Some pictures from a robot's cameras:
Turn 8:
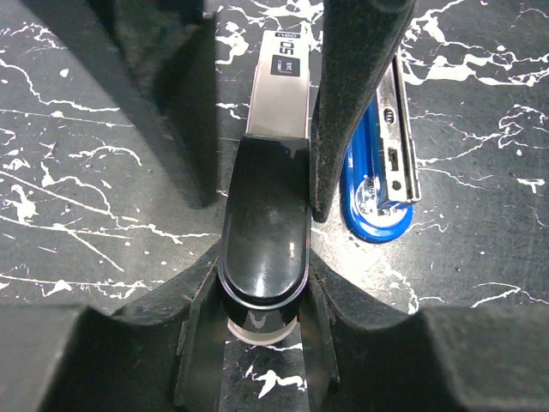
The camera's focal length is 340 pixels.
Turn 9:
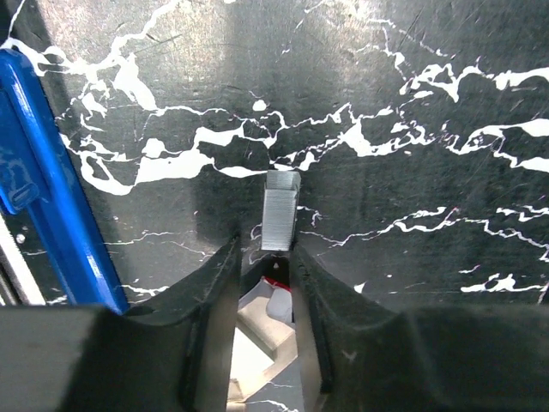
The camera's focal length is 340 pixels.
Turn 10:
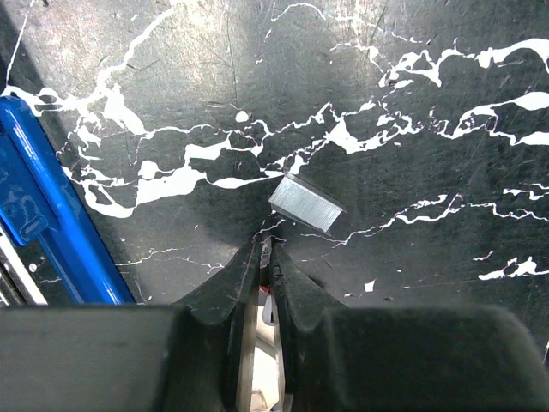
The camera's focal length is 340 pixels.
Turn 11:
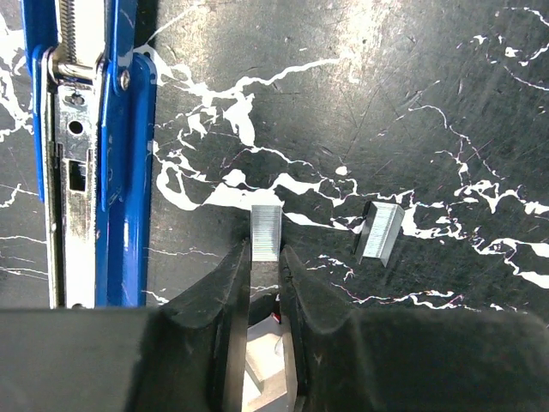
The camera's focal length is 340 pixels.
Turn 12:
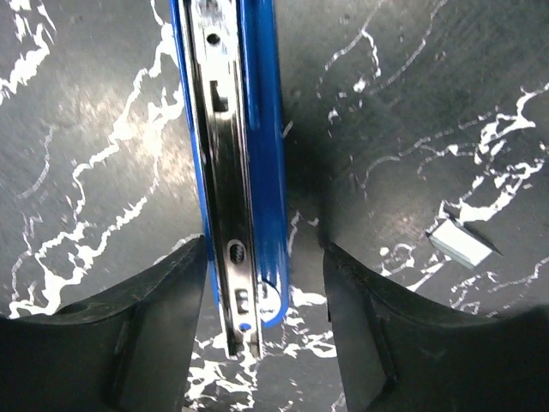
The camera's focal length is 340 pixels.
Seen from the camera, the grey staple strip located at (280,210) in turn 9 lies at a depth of 136 millimeters.
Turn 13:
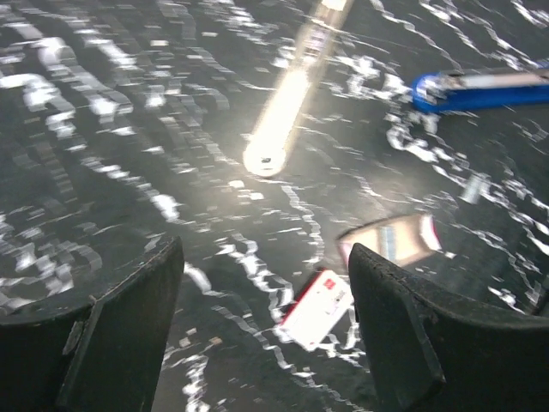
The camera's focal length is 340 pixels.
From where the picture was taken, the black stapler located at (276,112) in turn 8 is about 129 millimeters away.
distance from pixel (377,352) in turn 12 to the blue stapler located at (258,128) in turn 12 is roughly 82 millimeters
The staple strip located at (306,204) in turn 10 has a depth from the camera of 139 millimeters.
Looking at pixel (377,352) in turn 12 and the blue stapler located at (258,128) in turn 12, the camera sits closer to pixel (377,352) in turn 12.
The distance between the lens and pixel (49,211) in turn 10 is 130 millimeters.
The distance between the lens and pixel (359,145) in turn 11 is 133 millimeters.
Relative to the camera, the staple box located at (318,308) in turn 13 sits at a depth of 299 millimeters.
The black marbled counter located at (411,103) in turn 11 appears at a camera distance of 127 millimeters.
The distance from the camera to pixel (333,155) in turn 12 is 133 millimeters.
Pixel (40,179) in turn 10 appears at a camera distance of 126 millimeters.
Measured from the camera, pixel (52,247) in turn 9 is 127 millimeters away.
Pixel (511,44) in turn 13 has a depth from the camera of 337 millimeters.
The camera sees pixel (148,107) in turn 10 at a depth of 124 millimeters.
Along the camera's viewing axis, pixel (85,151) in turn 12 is 140 millimeters out.
